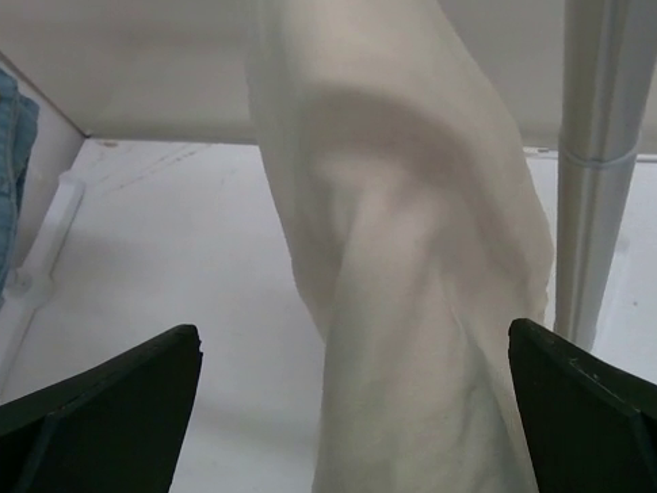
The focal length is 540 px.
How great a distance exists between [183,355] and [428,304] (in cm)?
6.7

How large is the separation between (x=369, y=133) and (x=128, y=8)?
0.579 metres

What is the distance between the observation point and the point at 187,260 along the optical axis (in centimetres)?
73.8

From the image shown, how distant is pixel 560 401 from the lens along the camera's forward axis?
0.104 m

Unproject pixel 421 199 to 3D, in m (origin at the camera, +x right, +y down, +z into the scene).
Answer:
(0.028, -0.014, 0.161)

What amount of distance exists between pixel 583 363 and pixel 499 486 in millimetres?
54

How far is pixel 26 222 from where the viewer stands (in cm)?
84.0

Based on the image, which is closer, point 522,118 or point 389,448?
point 389,448

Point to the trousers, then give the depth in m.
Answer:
[411, 316], 0.148 m

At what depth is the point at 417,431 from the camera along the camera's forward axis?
0.138 meters

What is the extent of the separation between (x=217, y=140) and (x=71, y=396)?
77.0 cm

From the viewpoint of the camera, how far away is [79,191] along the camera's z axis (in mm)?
865

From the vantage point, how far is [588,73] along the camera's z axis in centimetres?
12.5

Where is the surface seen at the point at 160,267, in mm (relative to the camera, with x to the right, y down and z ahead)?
(-227, 29, 747)

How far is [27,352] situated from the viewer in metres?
0.754

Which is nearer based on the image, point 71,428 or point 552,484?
point 71,428

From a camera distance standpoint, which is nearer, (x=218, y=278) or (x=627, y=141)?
(x=627, y=141)

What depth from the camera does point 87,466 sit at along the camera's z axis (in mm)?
93
